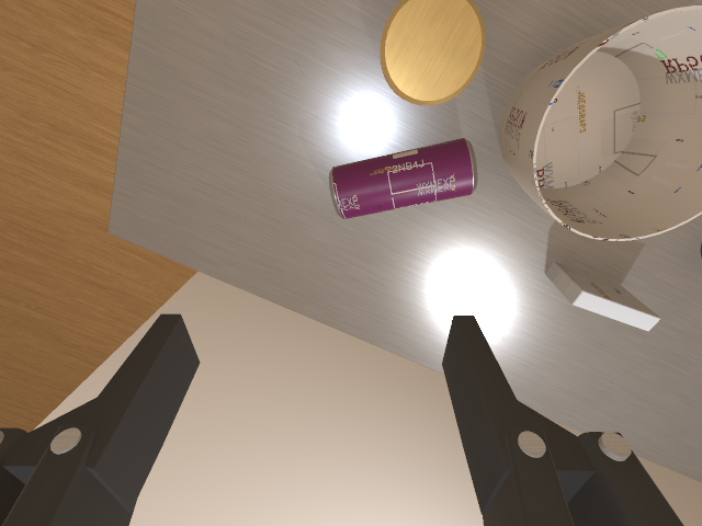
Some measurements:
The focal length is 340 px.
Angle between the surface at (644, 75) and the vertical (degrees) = 9°
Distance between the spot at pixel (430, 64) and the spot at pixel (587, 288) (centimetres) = 26.0 cm
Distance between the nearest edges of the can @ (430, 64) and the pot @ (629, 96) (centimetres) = 4.0 cm
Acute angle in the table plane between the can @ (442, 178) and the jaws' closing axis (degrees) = 13°
